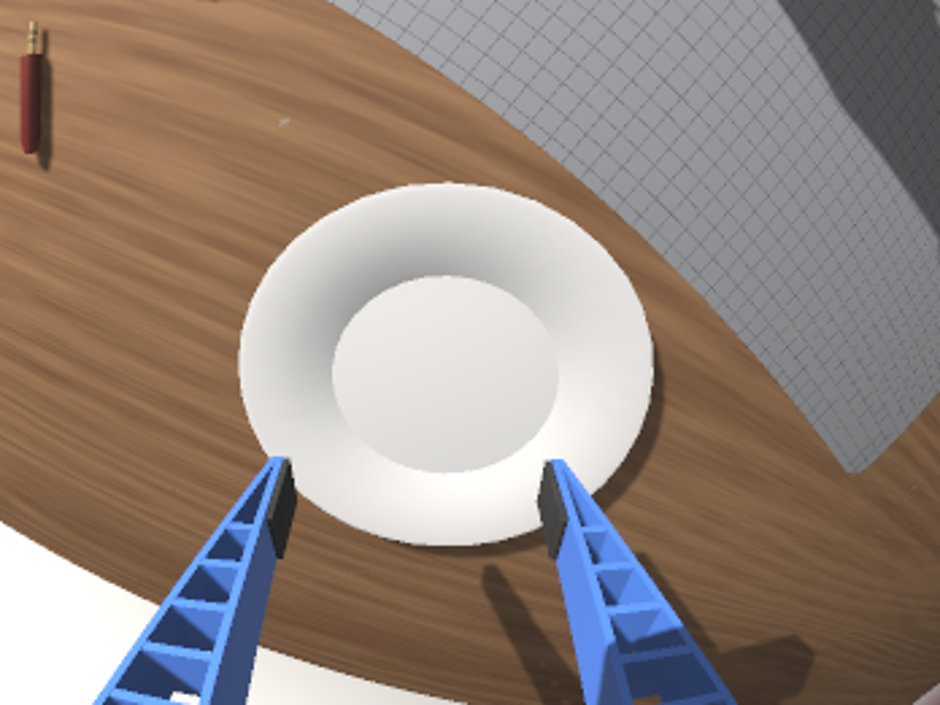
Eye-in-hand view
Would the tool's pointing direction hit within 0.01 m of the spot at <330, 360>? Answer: no
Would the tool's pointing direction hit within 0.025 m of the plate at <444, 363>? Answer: yes
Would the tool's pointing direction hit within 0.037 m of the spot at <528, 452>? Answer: no
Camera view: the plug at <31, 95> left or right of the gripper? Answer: left
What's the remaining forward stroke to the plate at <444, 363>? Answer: 6.9 cm
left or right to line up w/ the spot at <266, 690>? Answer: left
